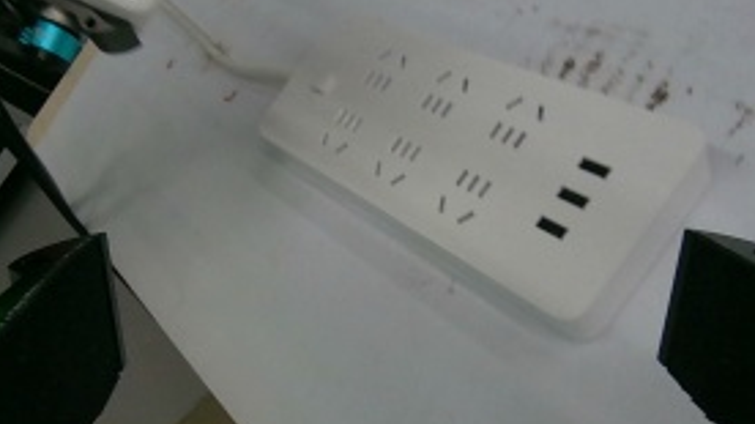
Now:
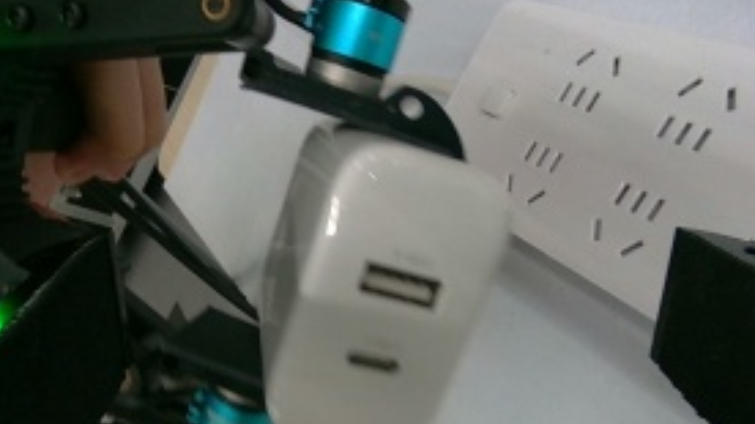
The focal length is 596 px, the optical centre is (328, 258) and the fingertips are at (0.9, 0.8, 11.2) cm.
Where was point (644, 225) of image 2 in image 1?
[406, 164]
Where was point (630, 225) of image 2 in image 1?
[398, 164]
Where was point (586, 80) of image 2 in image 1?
[383, 70]
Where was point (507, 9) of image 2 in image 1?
[340, 22]
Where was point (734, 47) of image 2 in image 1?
[478, 56]
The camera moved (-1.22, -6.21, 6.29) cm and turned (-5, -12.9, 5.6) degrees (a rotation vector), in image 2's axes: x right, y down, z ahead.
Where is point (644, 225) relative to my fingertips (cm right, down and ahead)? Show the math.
Match in image 1: (406, 164)
Lens distortion: small
With the camera's turn undone = (406, 164) rotated by (5, 12.9, -5.6) degrees = (539, 88)
Shift in y = 88 - 225 = -137 px
Pixels from centre = 88 - 258 = -170 px
Depth = (focal length * move down - pixels from centre * move ahead) / shift = (596 * (-6.21) - (-170) * 6.29) / (-137) = (-3701.16 - (-1069.3)) / (-137) = -2631.86 / (-137) = 19.2 cm
Right of the camera = (x - centre x) * depth / focal length = (644 - 328) * 19.2 / 596 = 10.2 cm
Down from the camera = (y - centre y) * depth / focal length = (225 - 258) * 19.2 / 596 = -1.1 cm
Offset = (right, down, depth) - fingertips = (10.2, -1.1, 19.2) - (0.9, 0.8, 11.2) = (9.3, -1.9, 8.0) cm
Between the fingers? no
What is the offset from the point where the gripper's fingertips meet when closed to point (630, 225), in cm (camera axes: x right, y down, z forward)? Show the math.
Match in image 1: (398, 164)
Lens distortion: small
With the camera's turn undone = (398, 164) rotated by (5, 12.9, -5.6) degrees = (530, 89)
Shift in y = 89 - 225 = -136 px
Pixels from centre = 89 - 258 = -169 px
Depth = (focal length * move down - pixels from centre * move ahead) / shift = (596 * (-6.21) - (-169) * 6.29) / (-136) = (-3701.16 - (-1063.01)) / (-136) = -2638.15 / (-136) = 19.4 cm
Right of the camera = (x - centre x) * depth / focal length = (630 - 328) * 19.4 / 596 = 9.8 cm
Down from the camera = (y - centre y) * depth / focal length = (225 - 258) * 19.4 / 596 = -1.1 cm
Offset = (right, down, depth) - fingertips = (9.8, -1.1, 19.4) - (0.9, 0.8, 11.2) = (8.9, -1.9, 8.2) cm
Between the fingers? no
